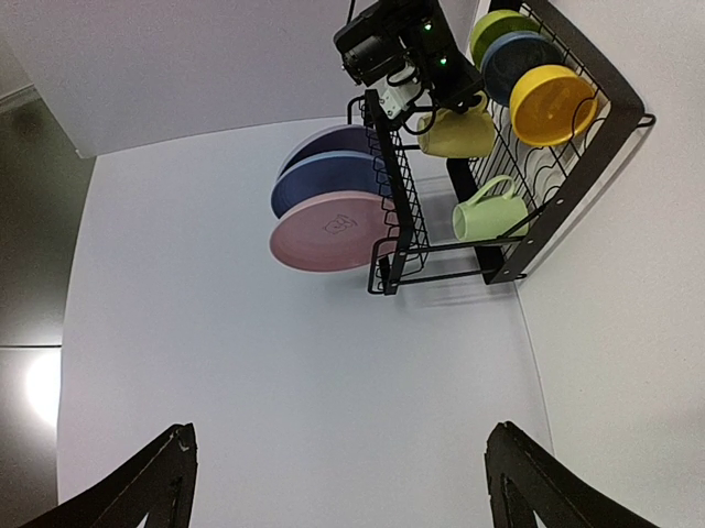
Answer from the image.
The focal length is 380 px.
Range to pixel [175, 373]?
23.9 inches

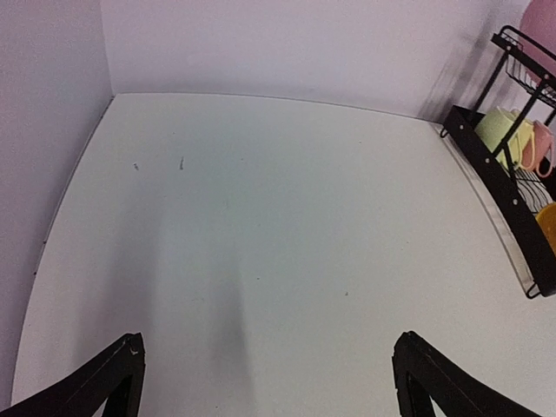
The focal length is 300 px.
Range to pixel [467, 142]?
18.3 inches

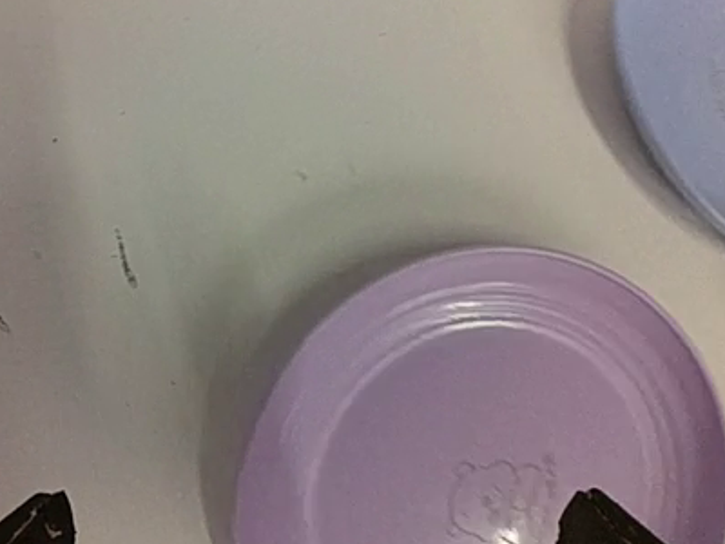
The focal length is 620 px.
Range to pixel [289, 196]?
10.2 inches

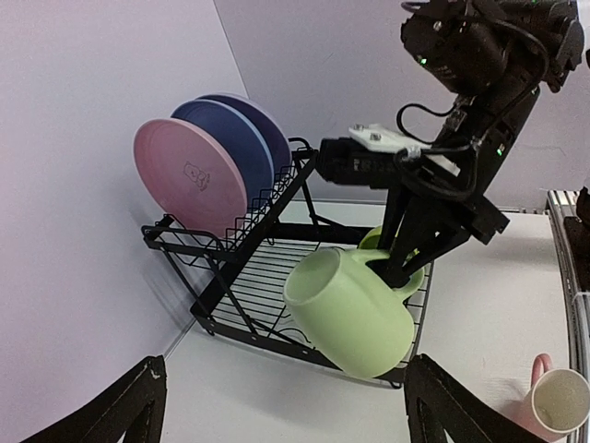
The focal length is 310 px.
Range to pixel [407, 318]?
9.6 inches

